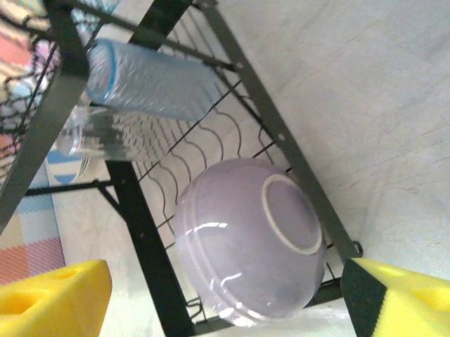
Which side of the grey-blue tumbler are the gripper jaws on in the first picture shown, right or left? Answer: right
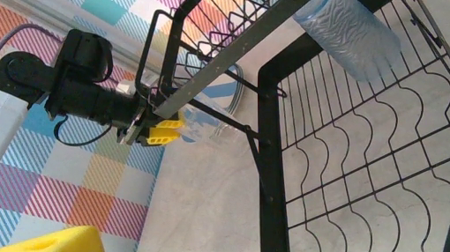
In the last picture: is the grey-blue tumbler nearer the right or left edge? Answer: right
